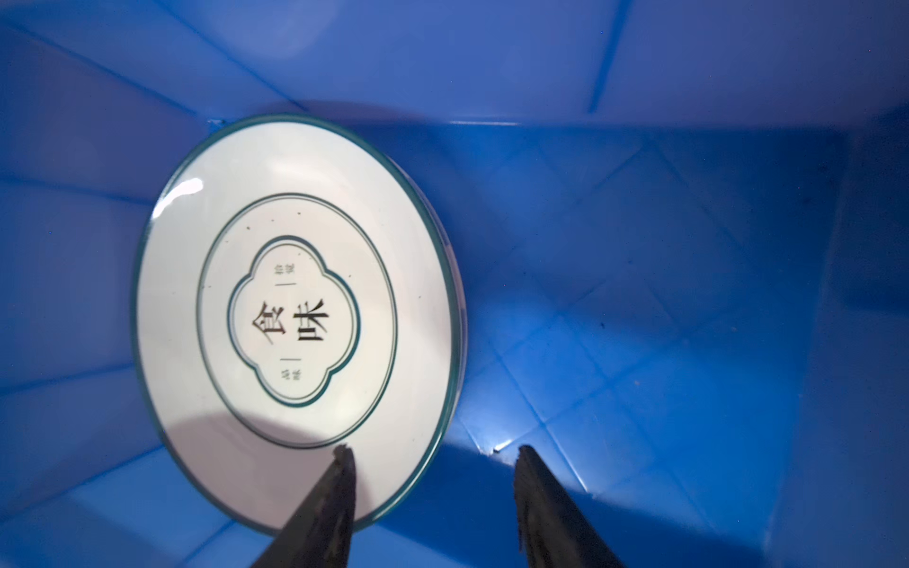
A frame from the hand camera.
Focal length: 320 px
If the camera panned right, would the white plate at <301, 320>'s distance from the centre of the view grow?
yes
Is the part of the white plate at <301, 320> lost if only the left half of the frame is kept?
no
